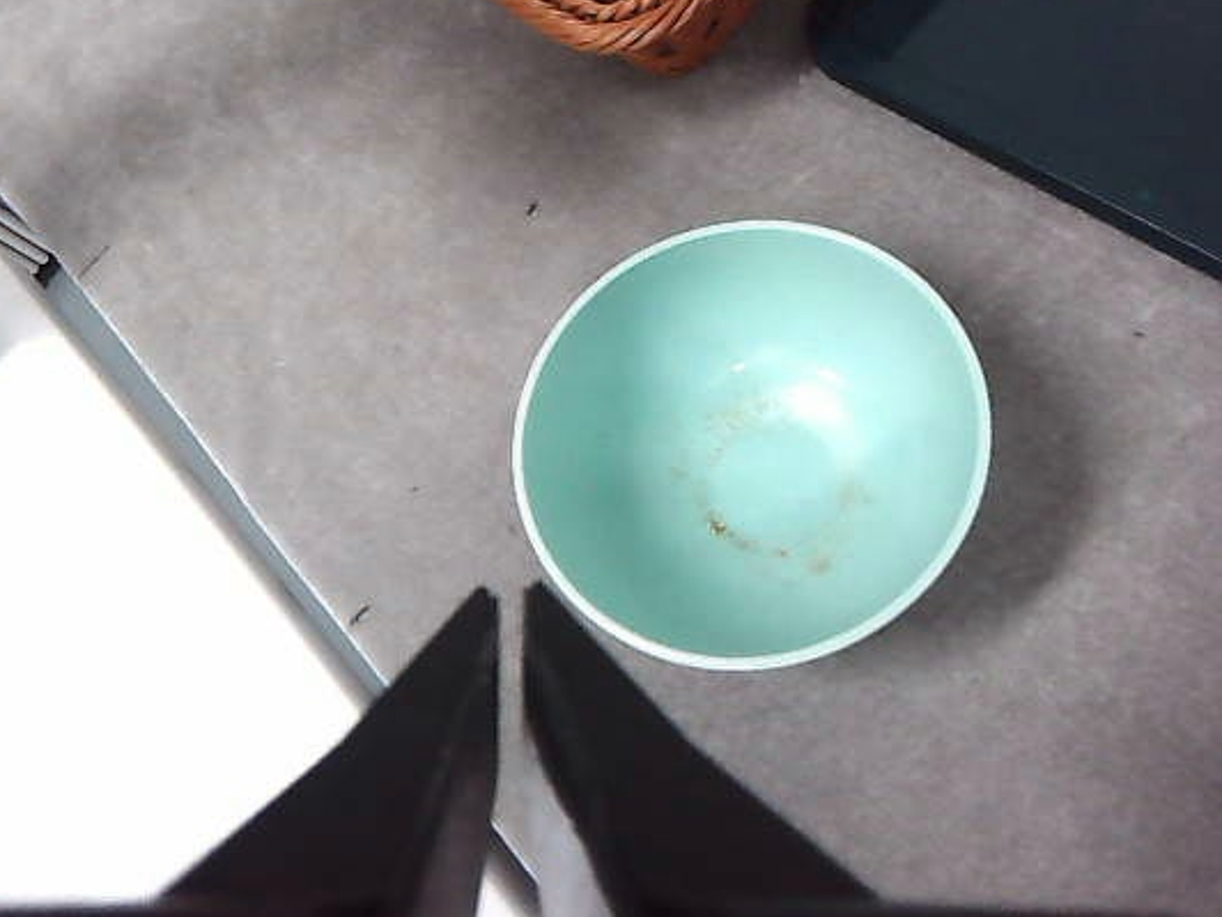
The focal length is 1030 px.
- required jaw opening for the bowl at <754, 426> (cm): 11.3
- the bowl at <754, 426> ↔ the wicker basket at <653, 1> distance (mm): 134
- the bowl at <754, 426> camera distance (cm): 31.6
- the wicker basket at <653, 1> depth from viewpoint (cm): 31.7
